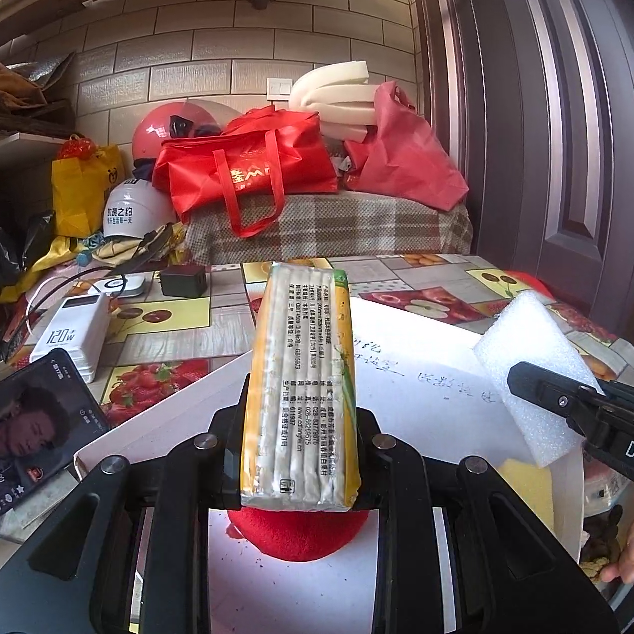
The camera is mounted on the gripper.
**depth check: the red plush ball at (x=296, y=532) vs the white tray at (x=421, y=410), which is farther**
The white tray

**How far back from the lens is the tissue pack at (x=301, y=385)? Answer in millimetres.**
About 76 mm

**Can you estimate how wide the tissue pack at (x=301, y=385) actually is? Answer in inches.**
About 1.1 in

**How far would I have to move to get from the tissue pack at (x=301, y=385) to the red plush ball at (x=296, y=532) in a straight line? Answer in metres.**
About 0.074 m

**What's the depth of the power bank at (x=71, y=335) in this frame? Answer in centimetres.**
About 25.3 cm

